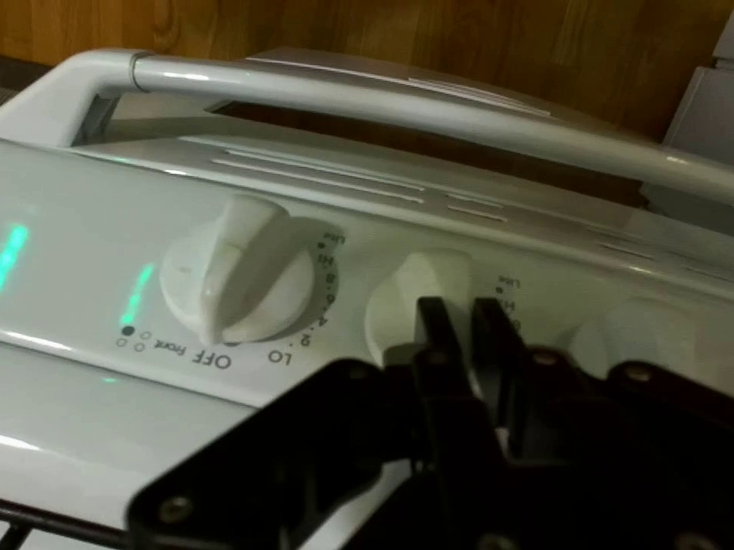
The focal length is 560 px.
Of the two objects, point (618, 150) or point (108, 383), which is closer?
point (108, 383)

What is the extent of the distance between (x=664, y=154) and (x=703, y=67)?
78.9 centimetres

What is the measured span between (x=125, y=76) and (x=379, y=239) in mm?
143

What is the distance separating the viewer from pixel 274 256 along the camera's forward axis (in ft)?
0.594

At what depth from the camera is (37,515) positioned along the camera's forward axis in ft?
0.530

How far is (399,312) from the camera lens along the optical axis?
0.592 feet

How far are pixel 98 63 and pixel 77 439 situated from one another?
0.583 ft

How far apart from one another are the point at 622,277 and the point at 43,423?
0.716 feet

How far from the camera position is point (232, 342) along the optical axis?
18.0cm

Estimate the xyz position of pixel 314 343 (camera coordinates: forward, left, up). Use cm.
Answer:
(18.4, 1.7, -2.3)

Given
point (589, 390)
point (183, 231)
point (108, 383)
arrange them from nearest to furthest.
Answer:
point (589, 390), point (108, 383), point (183, 231)

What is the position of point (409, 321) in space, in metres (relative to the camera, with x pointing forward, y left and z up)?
(0.177, -0.013, -0.015)

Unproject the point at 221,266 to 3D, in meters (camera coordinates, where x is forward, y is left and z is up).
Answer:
(0.165, 0.043, 0.002)

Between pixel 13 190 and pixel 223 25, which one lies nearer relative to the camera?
pixel 13 190

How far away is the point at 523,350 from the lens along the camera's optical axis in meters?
0.134

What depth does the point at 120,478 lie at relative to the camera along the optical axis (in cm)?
15.6

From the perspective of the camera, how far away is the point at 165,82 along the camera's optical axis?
0.256 meters

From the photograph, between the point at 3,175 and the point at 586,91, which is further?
the point at 586,91

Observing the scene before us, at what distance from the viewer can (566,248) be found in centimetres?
25.6

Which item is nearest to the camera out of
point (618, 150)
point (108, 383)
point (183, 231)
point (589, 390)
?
point (589, 390)

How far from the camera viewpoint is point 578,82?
0.948 m

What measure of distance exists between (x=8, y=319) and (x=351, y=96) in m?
0.163

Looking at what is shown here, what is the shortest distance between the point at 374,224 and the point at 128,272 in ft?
0.308
